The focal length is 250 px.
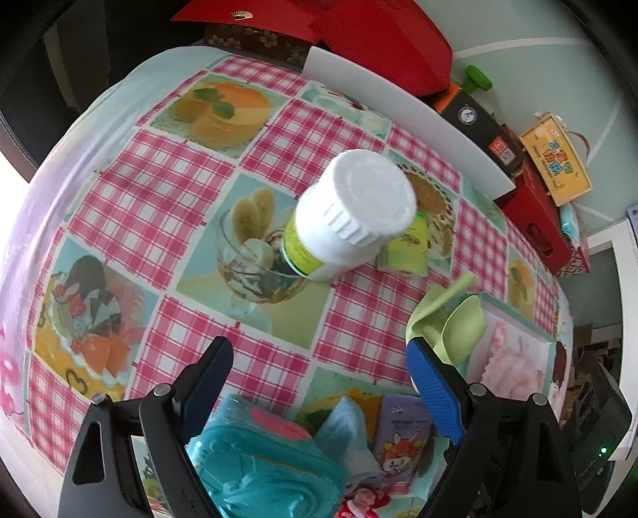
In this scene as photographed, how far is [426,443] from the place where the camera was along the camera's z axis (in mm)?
184

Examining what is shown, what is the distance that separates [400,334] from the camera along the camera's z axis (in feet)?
0.698

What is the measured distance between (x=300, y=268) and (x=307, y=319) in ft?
0.142

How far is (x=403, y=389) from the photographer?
7.89 inches

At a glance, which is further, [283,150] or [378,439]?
[283,150]

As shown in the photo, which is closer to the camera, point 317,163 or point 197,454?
point 197,454

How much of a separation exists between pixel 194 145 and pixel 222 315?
16.0 cm

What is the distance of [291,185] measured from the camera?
0.696ft

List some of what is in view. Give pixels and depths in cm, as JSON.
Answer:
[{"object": "teal pouch", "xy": [262, 466], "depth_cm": 8.1}, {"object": "pale blue cloth", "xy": [347, 426], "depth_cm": 13.7}, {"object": "white bottle", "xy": [351, 210], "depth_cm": 10.4}]

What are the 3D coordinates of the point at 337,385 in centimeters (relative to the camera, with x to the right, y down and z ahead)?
(1.6, 9.0, 18.4)

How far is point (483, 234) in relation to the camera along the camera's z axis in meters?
0.285

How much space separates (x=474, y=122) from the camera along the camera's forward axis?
26.3 cm

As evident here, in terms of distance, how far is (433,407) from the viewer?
3.16 inches

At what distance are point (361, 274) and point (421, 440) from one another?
0.174 m

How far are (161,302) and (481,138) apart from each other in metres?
0.463

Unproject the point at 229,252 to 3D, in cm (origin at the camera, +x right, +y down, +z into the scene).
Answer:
(-6.9, -1.7, 18.3)

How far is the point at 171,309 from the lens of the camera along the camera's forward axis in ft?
0.522

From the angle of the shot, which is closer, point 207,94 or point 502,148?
point 207,94
